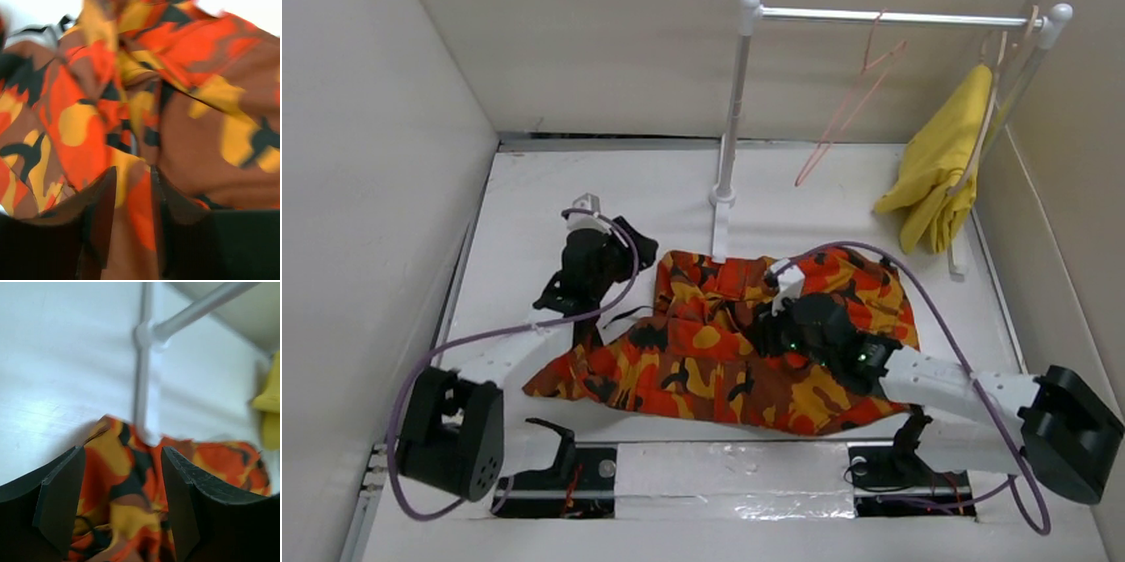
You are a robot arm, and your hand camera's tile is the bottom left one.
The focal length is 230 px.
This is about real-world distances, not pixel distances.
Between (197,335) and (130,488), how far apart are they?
408 millimetres

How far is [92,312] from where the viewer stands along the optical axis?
344mm

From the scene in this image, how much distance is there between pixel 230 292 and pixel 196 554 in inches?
12.43

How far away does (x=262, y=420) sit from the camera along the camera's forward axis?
2.099 ft

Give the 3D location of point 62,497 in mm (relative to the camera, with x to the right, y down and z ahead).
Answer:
(-34, 33, 100)

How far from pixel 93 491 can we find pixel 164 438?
0.16 metres

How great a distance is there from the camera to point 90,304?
1.131ft

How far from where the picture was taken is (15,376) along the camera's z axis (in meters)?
0.26

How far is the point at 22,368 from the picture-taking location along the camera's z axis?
26.3 cm

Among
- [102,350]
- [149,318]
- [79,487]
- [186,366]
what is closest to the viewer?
[79,487]

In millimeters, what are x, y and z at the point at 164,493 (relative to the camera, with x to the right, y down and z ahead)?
(34, 99, 321)

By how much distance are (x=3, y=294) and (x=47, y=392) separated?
0.12 meters

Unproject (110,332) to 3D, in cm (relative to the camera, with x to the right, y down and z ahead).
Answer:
(-4.5, -13.8, 36.0)

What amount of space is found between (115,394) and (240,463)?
264mm

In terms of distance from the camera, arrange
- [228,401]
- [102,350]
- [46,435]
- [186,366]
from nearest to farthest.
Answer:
[46,435] → [102,350] → [186,366] → [228,401]

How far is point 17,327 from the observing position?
10.55 inches

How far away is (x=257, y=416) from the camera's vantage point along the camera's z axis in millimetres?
630

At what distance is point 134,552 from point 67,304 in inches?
12.81

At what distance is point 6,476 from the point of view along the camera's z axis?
23.1cm

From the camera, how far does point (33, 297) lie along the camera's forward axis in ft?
0.94

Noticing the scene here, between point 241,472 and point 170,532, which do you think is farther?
point 241,472

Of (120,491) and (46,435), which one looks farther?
(46,435)

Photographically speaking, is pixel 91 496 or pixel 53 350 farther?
pixel 53 350
